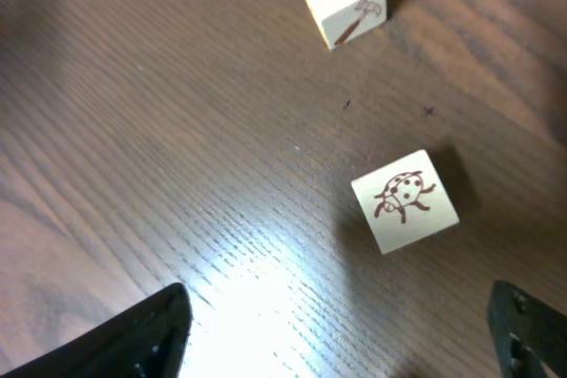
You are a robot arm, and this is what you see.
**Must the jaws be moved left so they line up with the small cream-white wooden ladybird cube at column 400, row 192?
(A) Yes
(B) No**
(B)

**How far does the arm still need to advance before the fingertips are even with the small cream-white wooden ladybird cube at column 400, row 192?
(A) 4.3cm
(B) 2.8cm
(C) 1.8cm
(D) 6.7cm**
(A)

